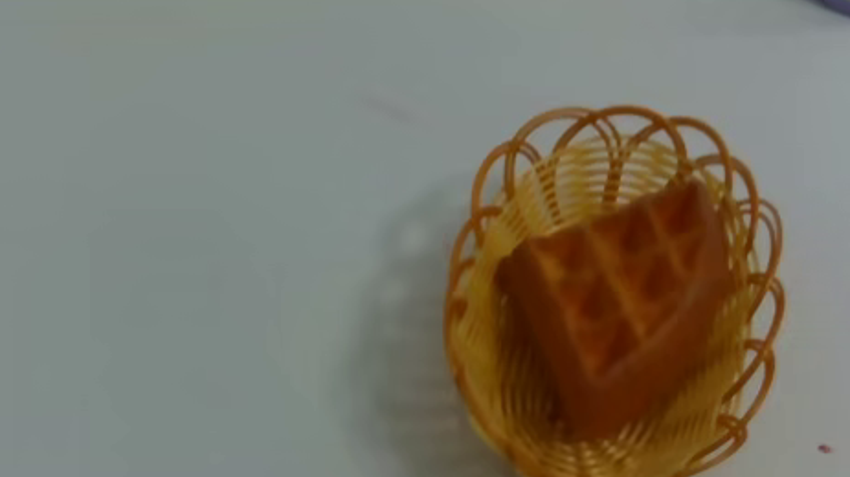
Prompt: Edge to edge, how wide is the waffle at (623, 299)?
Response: About 7.4 cm.

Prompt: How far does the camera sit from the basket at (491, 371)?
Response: About 40.4 cm.

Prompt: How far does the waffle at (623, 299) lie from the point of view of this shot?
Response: About 39.2 cm.

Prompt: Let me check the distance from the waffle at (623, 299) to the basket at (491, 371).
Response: About 5.2 cm.

